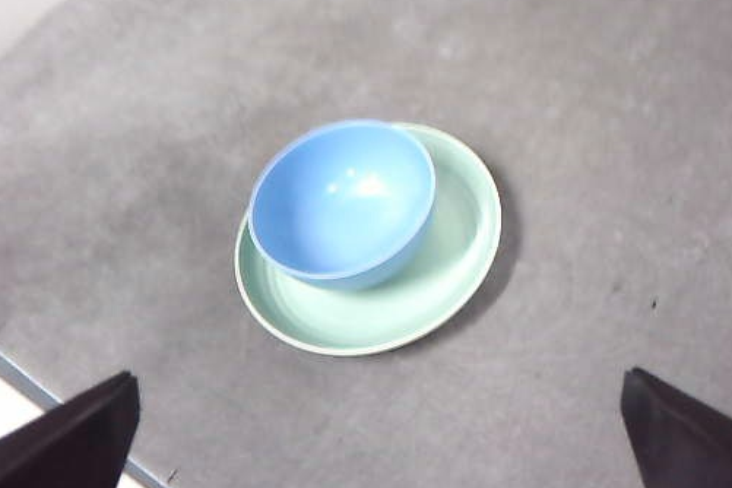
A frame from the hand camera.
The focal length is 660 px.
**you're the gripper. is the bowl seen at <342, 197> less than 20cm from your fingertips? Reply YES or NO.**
NO

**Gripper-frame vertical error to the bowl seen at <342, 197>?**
down: 8.6cm

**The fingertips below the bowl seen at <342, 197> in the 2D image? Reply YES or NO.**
YES

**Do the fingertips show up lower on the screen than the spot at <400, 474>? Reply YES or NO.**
NO

